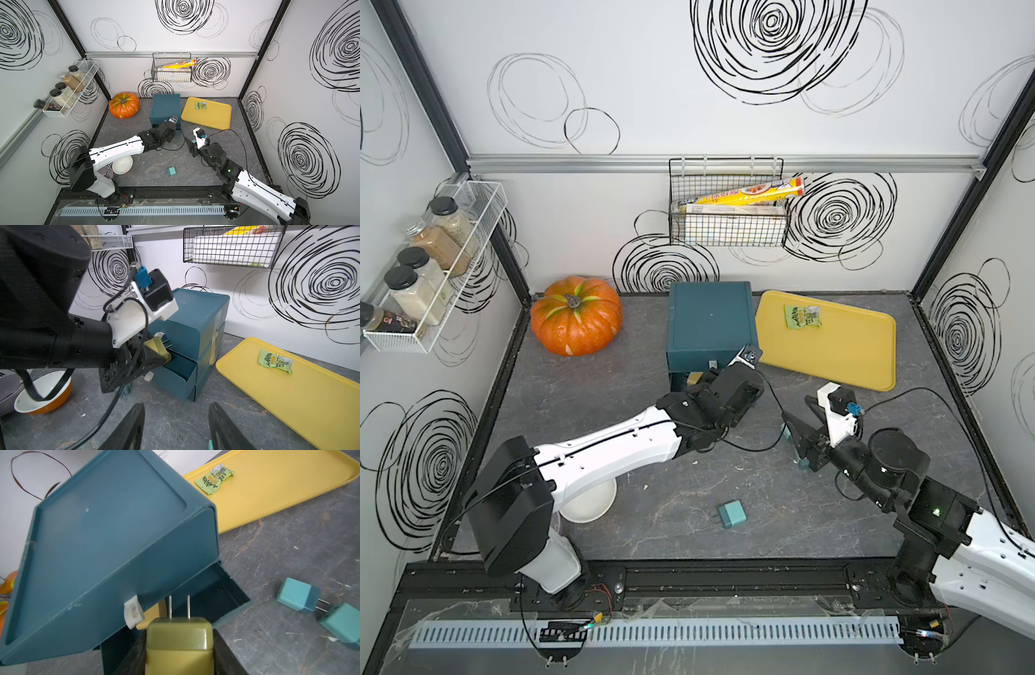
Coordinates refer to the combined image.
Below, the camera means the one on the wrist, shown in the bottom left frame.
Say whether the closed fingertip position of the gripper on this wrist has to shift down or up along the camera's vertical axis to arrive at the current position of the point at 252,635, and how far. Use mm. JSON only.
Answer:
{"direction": "down", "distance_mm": 68}

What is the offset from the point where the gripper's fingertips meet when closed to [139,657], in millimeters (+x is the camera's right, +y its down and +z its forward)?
(-21, -4, -28)

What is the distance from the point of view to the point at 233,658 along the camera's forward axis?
0.211 ft

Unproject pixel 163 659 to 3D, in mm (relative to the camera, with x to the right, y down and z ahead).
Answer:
(-8, 51, 71)

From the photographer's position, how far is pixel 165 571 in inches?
4.26

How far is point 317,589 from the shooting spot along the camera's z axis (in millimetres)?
198

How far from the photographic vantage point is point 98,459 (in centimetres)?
18.1

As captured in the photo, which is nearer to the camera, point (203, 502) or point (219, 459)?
point (203, 502)

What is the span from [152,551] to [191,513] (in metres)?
0.034

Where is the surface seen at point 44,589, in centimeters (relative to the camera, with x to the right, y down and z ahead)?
(-11.3, 2.0, 10.6)

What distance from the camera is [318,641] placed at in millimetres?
194

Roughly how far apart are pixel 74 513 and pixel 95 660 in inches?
13.06

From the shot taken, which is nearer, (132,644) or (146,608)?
(146,608)

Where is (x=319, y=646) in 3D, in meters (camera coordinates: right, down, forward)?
(0.215, 0.119, 0.192)

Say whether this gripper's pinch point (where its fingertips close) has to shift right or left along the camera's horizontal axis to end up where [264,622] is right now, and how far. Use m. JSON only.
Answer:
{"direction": "right", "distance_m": 0.154}

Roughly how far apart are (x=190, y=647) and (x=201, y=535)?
2.77 inches

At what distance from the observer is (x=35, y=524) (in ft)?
0.554

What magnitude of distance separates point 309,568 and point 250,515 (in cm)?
15.6

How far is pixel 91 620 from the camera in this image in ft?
0.354

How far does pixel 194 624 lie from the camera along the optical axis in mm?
77

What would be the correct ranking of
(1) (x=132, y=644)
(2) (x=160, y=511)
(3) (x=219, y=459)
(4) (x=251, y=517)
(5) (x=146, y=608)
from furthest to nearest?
(3) (x=219, y=459) > (4) (x=251, y=517) > (1) (x=132, y=644) > (5) (x=146, y=608) > (2) (x=160, y=511)

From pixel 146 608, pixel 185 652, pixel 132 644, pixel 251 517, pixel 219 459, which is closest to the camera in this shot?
pixel 185 652

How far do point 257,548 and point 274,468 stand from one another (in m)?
0.233

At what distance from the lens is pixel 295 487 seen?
298mm

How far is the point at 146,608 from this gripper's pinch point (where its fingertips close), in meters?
0.056
